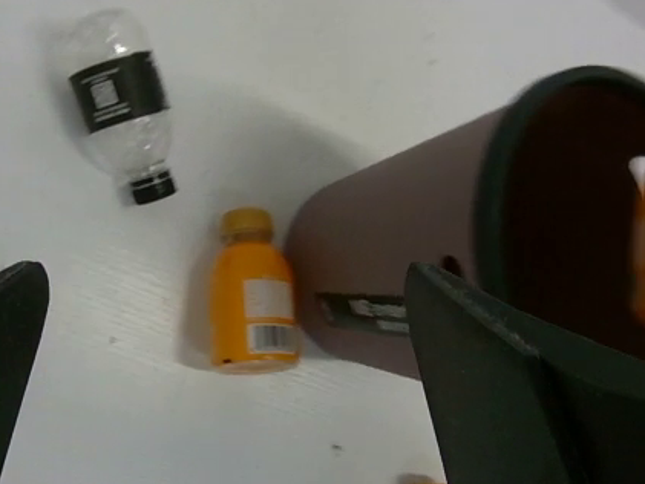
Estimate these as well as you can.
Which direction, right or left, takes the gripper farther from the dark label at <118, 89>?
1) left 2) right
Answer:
2
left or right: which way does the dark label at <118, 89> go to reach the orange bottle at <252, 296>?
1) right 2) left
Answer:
1
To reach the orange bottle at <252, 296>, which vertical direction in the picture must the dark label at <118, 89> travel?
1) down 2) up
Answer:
1
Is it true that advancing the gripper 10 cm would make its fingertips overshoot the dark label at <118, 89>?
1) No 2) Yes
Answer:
1
